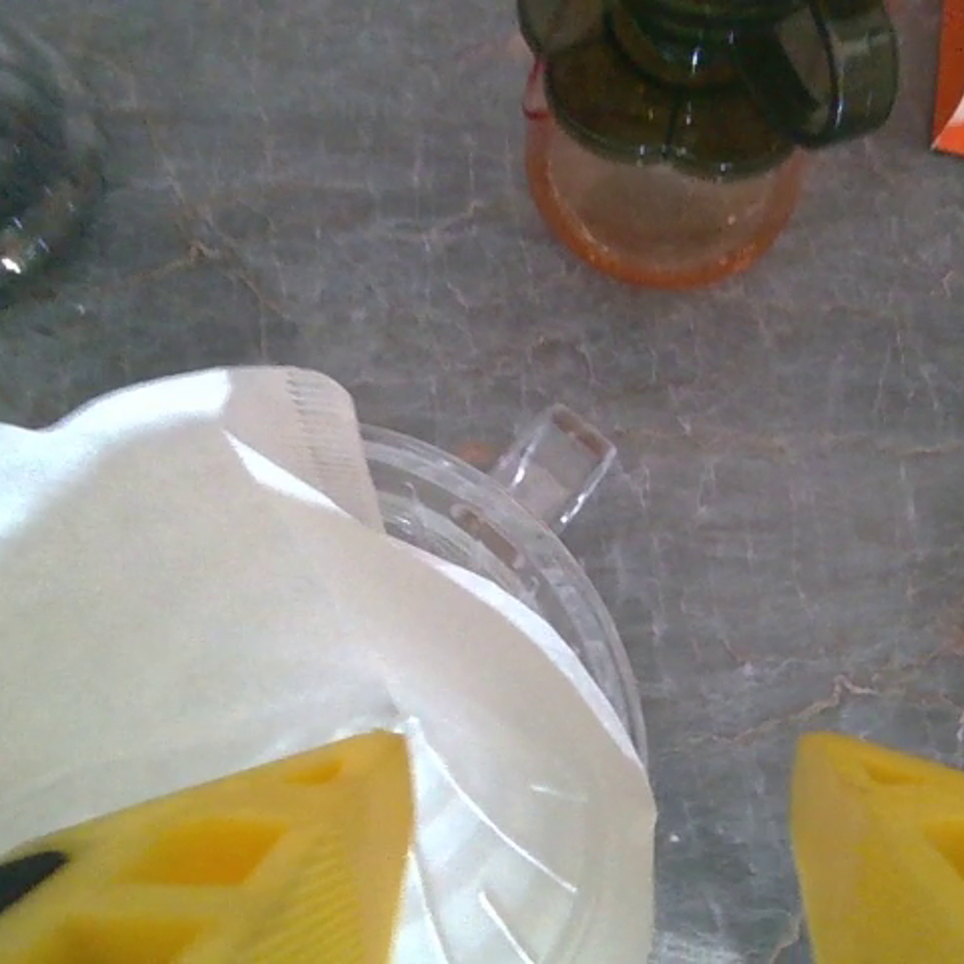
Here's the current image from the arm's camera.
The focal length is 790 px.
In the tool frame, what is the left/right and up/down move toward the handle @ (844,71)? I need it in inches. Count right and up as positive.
1.8, 3.0
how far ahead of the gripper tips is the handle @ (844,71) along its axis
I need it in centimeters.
9.5
